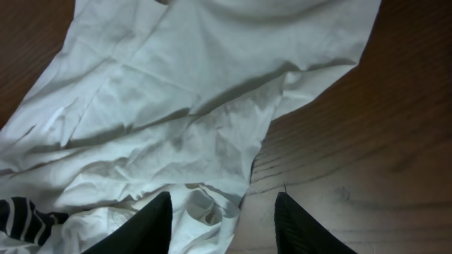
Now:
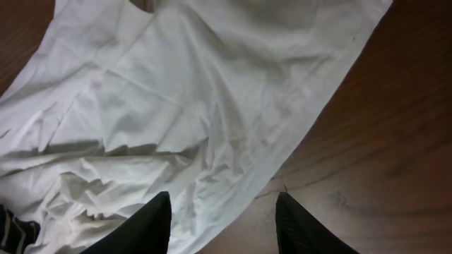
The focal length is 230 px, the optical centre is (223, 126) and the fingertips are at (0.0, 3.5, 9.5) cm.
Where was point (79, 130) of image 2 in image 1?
[98, 125]
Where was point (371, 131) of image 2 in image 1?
[375, 128]
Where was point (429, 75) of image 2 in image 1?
[430, 75]
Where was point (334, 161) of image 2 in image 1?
[339, 156]
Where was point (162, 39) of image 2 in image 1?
[176, 30]
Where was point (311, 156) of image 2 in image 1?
[317, 151]
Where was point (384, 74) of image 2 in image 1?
[386, 74]
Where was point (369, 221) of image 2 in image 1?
[373, 216]
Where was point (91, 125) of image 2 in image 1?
[110, 119]
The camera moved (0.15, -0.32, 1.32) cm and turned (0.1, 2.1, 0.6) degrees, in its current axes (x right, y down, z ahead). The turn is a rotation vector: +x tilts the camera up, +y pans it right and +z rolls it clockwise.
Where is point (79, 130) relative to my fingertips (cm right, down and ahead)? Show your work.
Match in image 1: (98, 125)
Lens distortion: small
Without the rotation = (98, 125) rotated by (-0.1, -2.1, -0.6) degrees = (87, 127)
Disparity in x = 87 - 79 = 8 px, too small to triangulate
Depth by eye ≈ 27.1 cm
Right of the camera ≈ -17.2 cm
Down from the camera ≈ 0.6 cm
Offset = (right, down, depth) - fingertips = (-17.2, 0.6, 27.1) - (0.0, 3.5, 9.5) = (-17.2, -2.9, 17.6) cm
If I closed now, would that point be between the fingertips? no
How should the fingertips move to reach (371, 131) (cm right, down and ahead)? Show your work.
Match in image 1: (375, 128)
Lens distortion: small
Without the rotation = (375, 128) rotated by (-0.1, -2.1, -0.6) degrees = (363, 127)
Disparity in x = 363 - 371 = -8 px, too small to triangulate
Depth by eye ≈ 18.9 cm
Right of the camera = (x - centre x) * depth / focal length = (371 - 223) * 18.9 / 230 = 12.2 cm
Down from the camera = (y - centre y) * depth / focal length = (131 - 126) * 18.9 / 230 = 0.4 cm
Offset = (right, down, depth) - fingertips = (12.2, 0.4, 18.9) - (0.0, 3.5, 9.5) = (12.2, -3.1, 9.4) cm
If I closed now, would that point be between the fingertips? no
